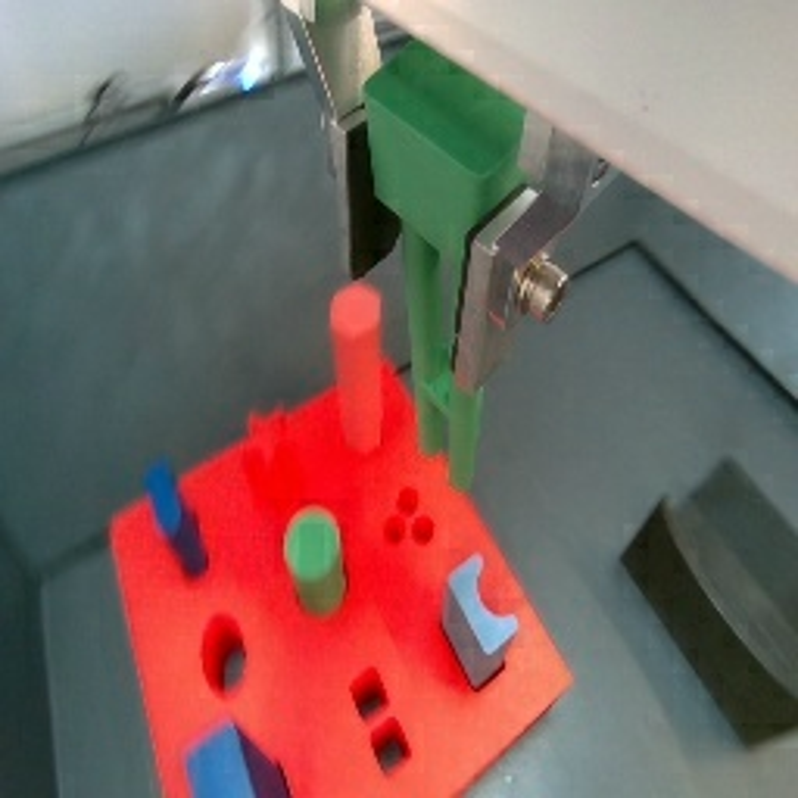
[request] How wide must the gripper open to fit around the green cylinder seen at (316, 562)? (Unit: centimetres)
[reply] 3.0 centimetres
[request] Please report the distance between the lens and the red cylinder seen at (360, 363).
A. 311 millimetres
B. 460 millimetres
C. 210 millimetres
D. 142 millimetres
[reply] A. 311 millimetres
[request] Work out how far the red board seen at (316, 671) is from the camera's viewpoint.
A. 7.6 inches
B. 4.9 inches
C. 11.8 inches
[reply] C. 11.8 inches
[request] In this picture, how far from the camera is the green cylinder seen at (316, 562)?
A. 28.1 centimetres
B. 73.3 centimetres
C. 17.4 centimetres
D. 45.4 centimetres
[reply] A. 28.1 centimetres
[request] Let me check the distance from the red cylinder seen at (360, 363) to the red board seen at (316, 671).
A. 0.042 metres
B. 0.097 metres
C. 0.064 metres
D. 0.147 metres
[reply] D. 0.147 metres
